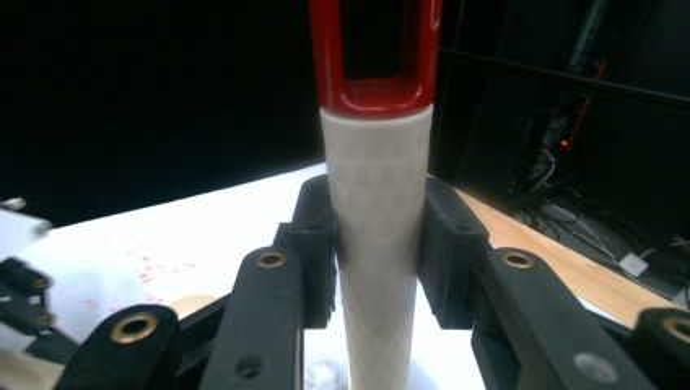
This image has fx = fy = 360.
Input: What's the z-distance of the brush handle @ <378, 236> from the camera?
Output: Approximately 3.3 inches.
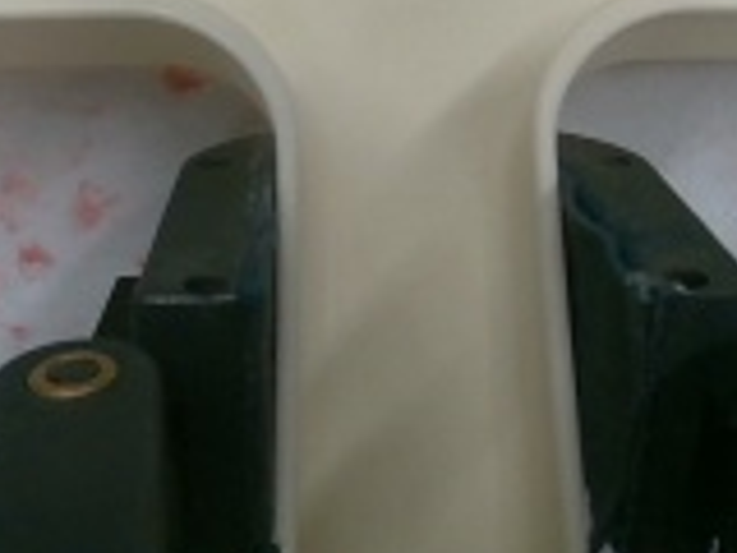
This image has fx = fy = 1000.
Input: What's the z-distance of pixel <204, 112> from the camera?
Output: Approximately 4.3 inches.
